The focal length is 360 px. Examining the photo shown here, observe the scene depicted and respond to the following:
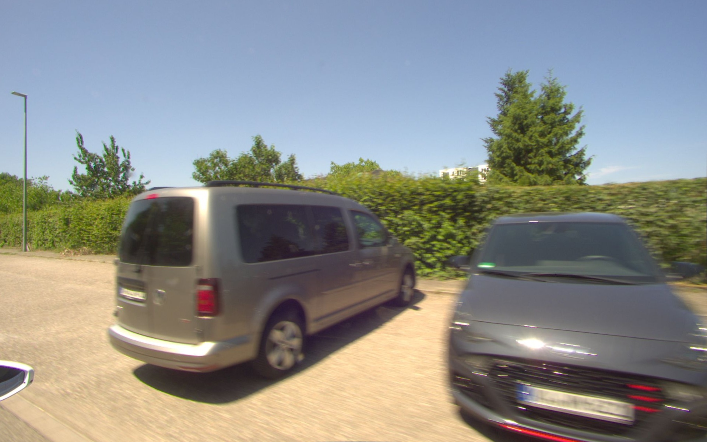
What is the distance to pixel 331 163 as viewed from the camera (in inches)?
1538

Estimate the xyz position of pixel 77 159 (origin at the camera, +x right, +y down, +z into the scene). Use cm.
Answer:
(-1657, -393, 2164)

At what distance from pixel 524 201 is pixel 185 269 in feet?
22.7

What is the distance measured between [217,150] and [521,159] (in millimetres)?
18623

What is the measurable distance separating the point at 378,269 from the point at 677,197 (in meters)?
5.60

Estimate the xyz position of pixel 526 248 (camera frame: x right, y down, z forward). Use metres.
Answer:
(1.98, 0.23, 4.15)

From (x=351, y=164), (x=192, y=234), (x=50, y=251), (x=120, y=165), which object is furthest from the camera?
(x=351, y=164)

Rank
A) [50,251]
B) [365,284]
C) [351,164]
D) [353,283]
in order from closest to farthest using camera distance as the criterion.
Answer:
[353,283] → [365,284] → [50,251] → [351,164]

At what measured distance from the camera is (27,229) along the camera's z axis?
20.1 metres

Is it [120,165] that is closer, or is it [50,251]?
[50,251]

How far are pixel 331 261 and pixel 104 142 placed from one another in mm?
23552

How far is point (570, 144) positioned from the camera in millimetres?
22317

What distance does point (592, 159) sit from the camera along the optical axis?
22082 mm

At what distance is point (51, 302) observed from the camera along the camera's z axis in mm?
7124

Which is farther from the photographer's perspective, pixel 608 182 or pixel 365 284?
pixel 608 182

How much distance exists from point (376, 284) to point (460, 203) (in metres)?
4.05

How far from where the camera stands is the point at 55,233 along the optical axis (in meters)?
20.0

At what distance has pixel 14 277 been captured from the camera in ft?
34.8

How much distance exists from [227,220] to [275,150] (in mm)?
12205

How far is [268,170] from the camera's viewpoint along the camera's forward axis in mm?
13718

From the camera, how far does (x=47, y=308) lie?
21.8 ft

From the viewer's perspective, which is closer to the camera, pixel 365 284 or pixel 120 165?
pixel 365 284

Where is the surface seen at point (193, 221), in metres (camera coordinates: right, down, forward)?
(-1.31, -0.05, 2.93)
